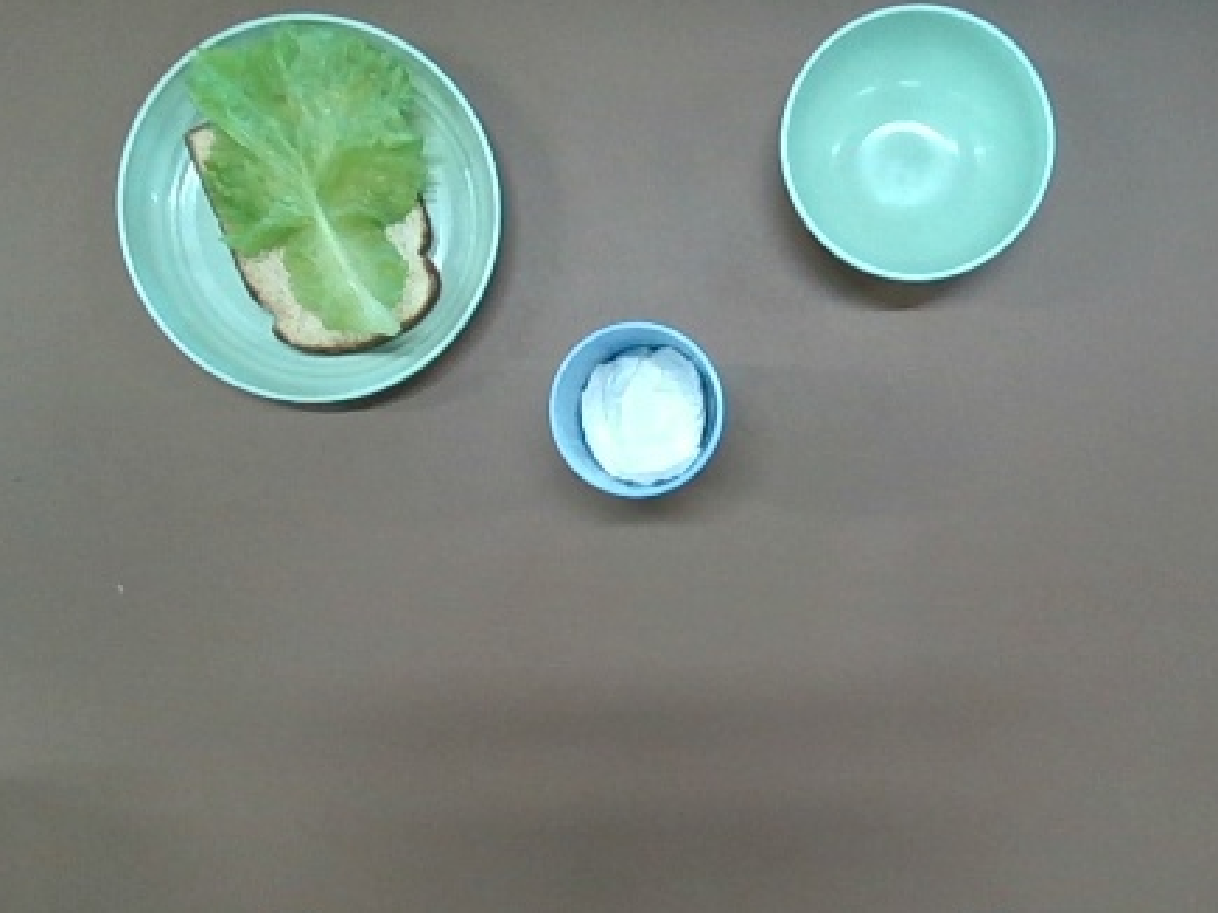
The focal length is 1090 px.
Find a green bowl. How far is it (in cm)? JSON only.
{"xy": [919, 116], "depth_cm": 56.7}
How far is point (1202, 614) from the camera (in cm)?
60.2
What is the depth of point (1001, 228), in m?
0.543
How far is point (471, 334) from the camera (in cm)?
59.0
